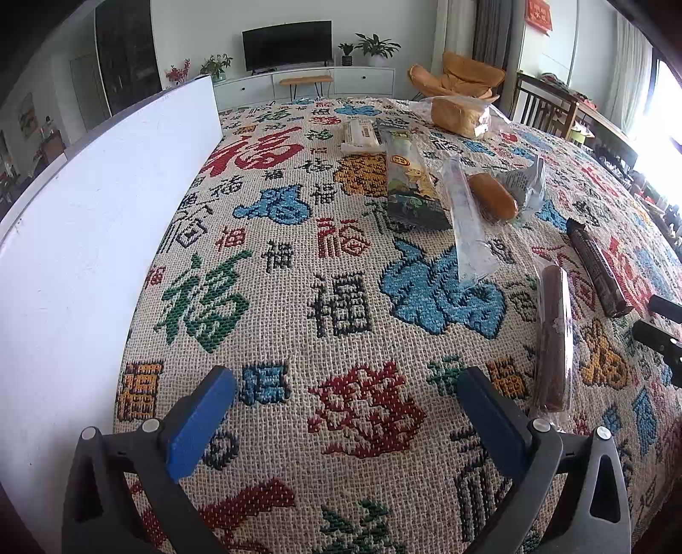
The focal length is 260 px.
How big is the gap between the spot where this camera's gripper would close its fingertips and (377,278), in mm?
48

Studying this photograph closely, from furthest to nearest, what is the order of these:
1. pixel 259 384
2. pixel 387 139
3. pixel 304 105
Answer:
1. pixel 304 105
2. pixel 387 139
3. pixel 259 384

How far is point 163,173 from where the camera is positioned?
158mm

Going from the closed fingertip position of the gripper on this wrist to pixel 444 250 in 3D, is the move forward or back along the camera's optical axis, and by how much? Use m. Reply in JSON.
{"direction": "forward", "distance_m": 0.027}

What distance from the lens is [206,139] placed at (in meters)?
0.236

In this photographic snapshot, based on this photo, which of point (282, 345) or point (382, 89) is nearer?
point (282, 345)

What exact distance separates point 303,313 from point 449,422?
3.40 inches

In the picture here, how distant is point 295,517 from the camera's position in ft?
0.242

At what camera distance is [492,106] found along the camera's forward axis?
0.259m

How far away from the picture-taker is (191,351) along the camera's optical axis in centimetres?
11.5

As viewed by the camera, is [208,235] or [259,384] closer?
[259,384]

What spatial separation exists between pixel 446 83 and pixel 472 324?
234.3 cm

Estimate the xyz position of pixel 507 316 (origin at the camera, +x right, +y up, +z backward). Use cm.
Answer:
(9.1, -1.3, -12.7)

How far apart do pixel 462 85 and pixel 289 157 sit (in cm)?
213.8

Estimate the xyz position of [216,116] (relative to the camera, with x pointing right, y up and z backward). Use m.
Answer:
(-0.168, 0.232, -0.256)

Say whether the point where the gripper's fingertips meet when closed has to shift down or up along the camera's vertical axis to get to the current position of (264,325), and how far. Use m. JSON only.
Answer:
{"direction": "up", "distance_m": 0.019}

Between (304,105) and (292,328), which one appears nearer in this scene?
(292,328)

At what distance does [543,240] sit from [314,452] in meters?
0.222

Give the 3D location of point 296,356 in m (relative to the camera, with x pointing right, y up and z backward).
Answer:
(-0.022, -0.029, -0.117)

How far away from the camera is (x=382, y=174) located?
0.702 feet

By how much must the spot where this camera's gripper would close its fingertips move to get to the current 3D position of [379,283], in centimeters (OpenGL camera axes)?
(1.9, 4.0, -1.1)

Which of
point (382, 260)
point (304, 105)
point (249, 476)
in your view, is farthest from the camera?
point (304, 105)

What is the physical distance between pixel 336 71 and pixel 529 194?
2.602 m

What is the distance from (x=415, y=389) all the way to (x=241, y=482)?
0.281 feet

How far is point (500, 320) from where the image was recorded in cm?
12.6

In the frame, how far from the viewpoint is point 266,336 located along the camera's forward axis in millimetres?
121

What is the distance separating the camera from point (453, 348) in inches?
4.65
